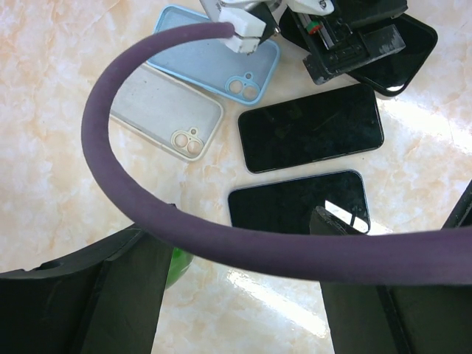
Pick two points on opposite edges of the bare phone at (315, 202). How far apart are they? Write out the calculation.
Physical size ≈ 14.7 cm
Endpoints: (228, 205), (366, 201)
Size in pixels = √((366 − 228)² + (205 − 201)²) = 138 px
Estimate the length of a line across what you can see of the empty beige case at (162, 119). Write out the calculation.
Physical size ≈ 7.8 cm
Endpoints: (151, 141), (183, 83)
Size in pixels = √((183 − 151)² + (141 − 83)²) = 66 px
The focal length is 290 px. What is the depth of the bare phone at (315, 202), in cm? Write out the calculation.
Distance = focal length × physical size / size in pixels = 290 × 14.7 / 138 = 30.9 cm
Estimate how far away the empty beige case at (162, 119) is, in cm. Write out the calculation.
Distance = focal length × physical size / size in pixels = 290 × 7.8 / 66 = 34.3 cm
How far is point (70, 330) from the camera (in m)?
0.064
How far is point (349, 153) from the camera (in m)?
0.302
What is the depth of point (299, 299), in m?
0.322
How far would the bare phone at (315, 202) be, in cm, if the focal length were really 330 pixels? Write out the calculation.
Distance = focal length × physical size / size in pixels = 330 × 14.7 / 138 = 35.2 cm
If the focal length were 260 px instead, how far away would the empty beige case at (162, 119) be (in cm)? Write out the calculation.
Distance = focal length × physical size / size in pixels = 260 × 7.8 / 66 = 30.7 cm
